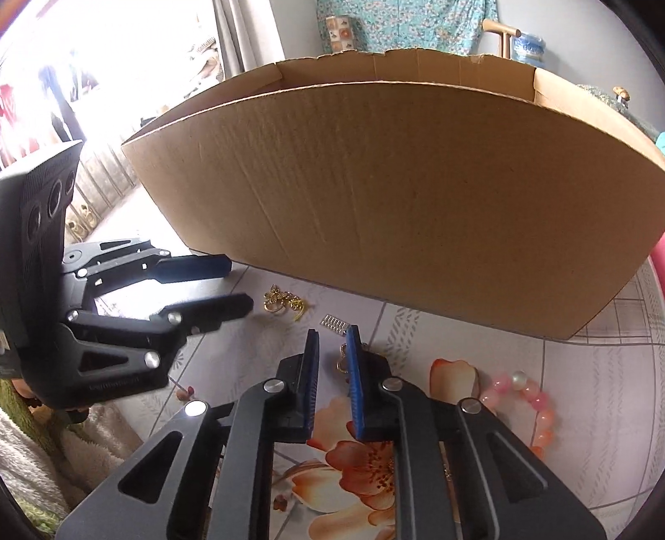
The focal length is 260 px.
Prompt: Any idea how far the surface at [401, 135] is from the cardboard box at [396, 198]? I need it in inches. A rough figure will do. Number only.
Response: 1

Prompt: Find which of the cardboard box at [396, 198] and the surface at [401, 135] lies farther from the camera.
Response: cardboard box at [396, 198]

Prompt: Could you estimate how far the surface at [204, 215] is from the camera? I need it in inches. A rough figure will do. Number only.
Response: 6

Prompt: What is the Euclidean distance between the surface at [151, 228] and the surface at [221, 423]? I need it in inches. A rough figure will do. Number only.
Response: 11

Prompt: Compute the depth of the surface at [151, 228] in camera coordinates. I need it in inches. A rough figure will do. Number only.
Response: 10

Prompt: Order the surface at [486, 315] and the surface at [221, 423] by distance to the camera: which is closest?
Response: surface at [221, 423]

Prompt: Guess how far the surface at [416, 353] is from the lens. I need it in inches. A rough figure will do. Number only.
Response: 5

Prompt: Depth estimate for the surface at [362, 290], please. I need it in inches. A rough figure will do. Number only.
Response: 6

